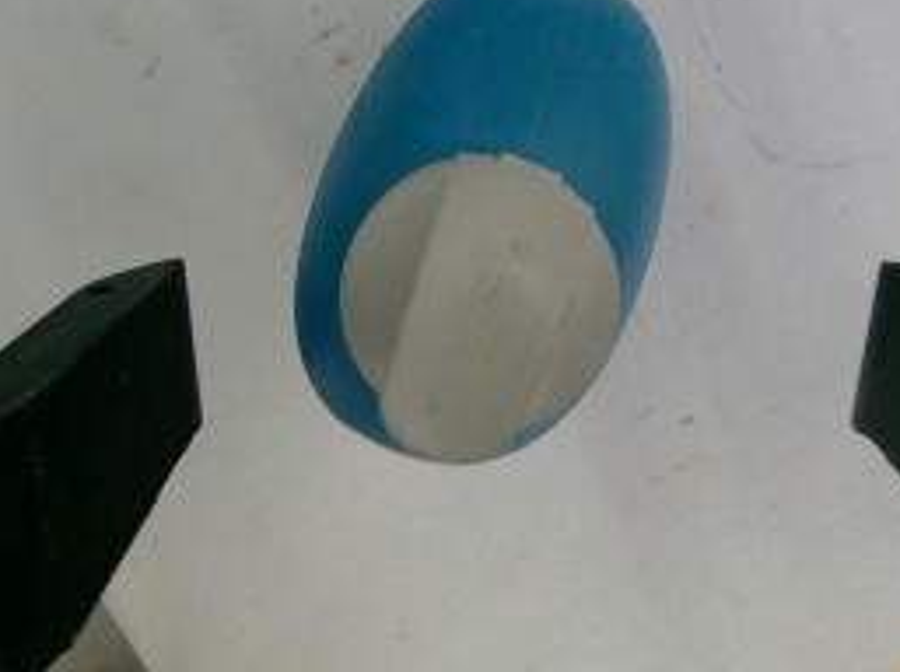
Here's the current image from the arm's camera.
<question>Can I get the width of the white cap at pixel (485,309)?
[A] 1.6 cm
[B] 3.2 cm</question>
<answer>[B] 3.2 cm</answer>
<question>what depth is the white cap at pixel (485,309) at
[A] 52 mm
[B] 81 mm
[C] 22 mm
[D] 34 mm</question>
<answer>[B] 81 mm</answer>
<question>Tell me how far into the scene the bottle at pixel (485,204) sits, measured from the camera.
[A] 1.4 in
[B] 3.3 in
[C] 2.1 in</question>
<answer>[B] 3.3 in</answer>
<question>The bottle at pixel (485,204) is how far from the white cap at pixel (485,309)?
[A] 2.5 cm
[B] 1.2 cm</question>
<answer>[B] 1.2 cm</answer>
